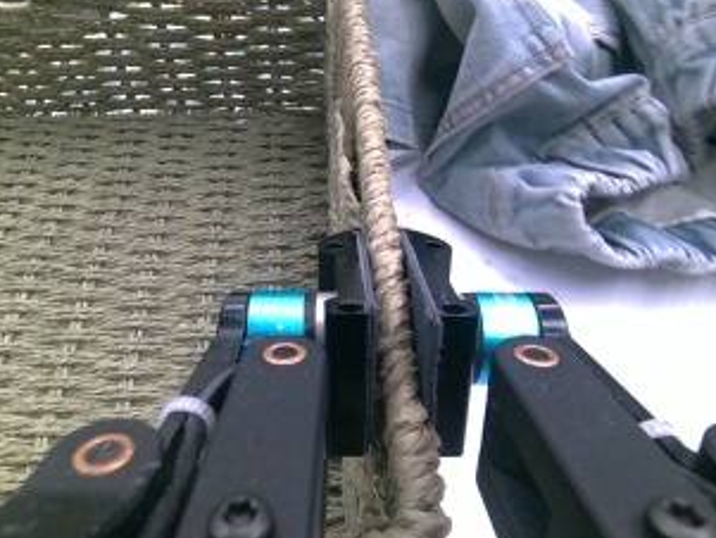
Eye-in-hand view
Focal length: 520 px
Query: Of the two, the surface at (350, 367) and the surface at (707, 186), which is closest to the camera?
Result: The surface at (350, 367).
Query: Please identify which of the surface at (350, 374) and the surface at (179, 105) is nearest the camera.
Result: The surface at (350, 374).
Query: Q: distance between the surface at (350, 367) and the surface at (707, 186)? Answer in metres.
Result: About 0.267m.
